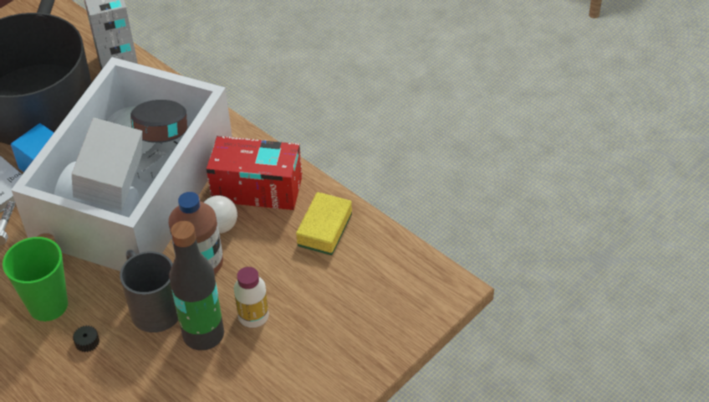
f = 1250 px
(1) Could a parallel gripper set to 0.06 metres close around the bottle at (251, 298)? Return a boolean.
Solution: true
(2) Can you tell me which is farther away, the box at (110, 30) or the bottle at (251, 298)? Answer in a sentence.
Solution: The box is deeper.
